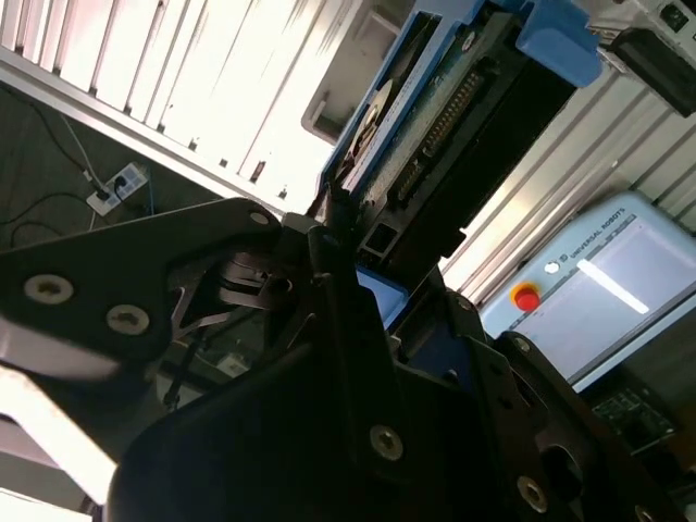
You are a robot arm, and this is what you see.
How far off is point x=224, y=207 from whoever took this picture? 105 mm
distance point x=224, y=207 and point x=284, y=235 17 mm
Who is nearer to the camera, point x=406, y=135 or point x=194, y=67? Point x=406, y=135
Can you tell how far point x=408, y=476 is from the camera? 62 mm
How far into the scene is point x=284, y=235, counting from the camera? 113 mm
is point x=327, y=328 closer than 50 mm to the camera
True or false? False
